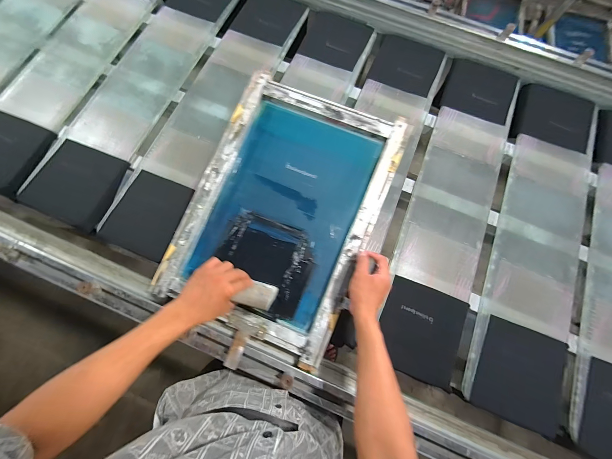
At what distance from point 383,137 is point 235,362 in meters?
0.561

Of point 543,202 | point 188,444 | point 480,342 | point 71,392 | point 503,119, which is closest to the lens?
point 188,444

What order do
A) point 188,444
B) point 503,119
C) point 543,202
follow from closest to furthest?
point 188,444, point 543,202, point 503,119

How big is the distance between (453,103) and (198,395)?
90.6 cm

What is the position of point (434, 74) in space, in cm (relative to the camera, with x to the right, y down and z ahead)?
(36.2, -43.8, 73.1)

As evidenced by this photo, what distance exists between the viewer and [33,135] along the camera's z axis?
0.660 meters

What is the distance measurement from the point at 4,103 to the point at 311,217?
871 millimetres

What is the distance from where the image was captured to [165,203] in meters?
0.636

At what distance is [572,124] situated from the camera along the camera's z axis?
69.0cm

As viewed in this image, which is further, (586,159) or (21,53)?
(21,53)

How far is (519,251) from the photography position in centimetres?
59.9

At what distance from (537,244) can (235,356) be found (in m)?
0.716

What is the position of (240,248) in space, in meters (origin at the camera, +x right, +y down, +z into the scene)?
(-0.146, 0.042, 0.579)

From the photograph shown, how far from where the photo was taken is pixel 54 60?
28.56 inches

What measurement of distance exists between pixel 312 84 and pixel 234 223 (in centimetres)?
45.2

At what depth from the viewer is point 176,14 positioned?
788mm

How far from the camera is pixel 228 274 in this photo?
0.459m

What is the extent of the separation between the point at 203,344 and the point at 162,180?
0.407m

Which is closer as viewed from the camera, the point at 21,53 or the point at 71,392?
the point at 71,392

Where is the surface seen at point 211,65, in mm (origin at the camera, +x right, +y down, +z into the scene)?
(-268, -463, 734)

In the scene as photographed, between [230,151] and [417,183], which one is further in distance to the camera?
[417,183]

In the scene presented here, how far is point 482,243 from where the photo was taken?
619 millimetres

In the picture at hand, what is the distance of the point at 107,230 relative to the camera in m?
0.601
